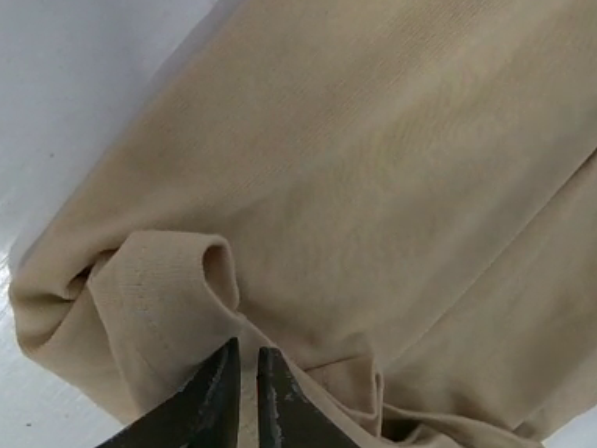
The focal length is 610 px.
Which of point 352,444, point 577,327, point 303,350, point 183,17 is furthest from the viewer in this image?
point 577,327

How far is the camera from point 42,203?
0.135 meters

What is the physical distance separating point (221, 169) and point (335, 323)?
62 mm

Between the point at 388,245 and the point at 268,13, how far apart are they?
0.232 ft

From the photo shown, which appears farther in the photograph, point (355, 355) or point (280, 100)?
point (355, 355)

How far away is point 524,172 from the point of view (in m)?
0.177

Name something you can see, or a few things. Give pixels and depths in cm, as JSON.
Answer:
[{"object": "large tan t-shirt", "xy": [447, 142], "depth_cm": 16.2}]

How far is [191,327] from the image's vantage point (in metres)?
0.144

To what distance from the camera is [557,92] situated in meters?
0.166

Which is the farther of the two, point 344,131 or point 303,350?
point 303,350

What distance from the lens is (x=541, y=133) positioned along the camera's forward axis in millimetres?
171

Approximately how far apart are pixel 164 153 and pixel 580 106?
0.367 feet

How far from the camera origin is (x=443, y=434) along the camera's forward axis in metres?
0.222

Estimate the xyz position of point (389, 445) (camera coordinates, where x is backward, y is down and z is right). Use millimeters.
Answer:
(-204, 76, 31)

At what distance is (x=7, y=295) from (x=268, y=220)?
0.066 m

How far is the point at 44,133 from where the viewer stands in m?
0.128

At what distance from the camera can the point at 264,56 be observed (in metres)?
0.136

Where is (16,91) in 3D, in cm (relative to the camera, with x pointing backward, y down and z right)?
(-12.3, -2.7, -5.6)
